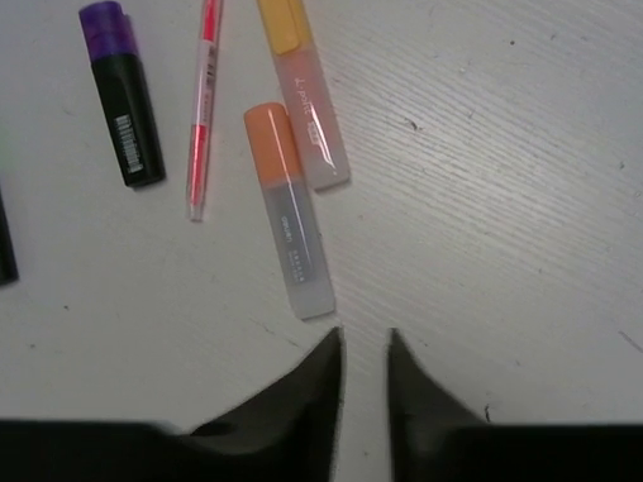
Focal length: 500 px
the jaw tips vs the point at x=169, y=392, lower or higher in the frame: higher
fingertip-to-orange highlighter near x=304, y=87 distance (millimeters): 171
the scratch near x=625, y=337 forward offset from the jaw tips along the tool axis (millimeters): 58
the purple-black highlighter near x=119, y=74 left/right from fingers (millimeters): left 147
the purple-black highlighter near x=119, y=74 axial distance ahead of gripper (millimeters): 188
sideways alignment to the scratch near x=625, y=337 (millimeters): right 129
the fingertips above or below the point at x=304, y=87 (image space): below
